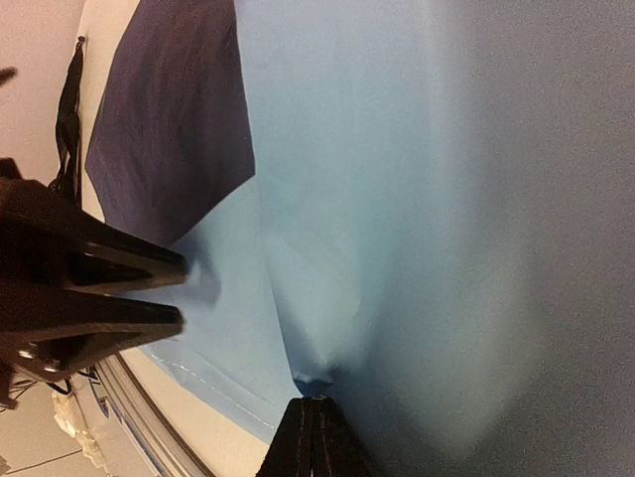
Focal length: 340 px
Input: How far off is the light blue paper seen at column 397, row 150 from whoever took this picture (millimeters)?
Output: 96 millimeters
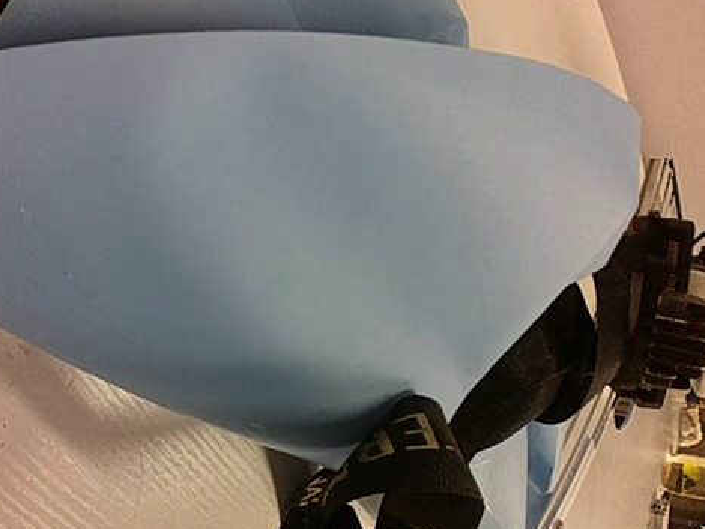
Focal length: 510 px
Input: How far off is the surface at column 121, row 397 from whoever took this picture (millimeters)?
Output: 149 millimeters
